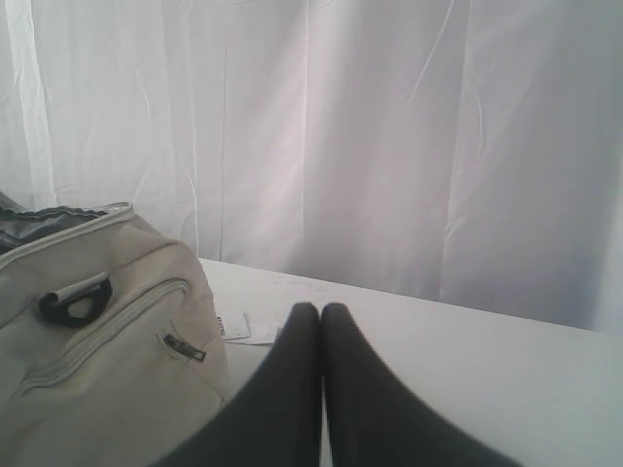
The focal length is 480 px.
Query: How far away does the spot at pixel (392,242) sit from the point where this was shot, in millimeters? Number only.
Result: 809
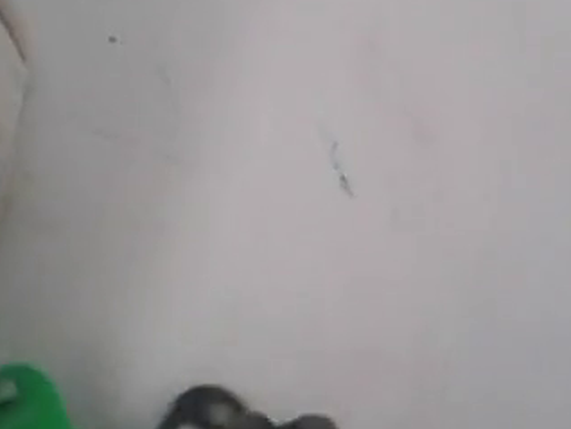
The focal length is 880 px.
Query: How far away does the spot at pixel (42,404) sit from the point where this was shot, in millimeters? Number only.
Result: 179
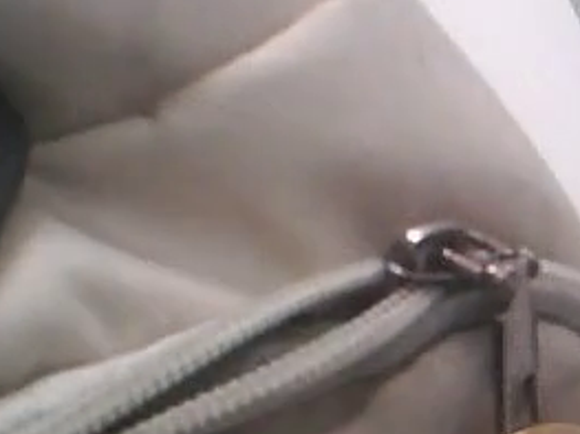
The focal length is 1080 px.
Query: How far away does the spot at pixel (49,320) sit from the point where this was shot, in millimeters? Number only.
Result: 108
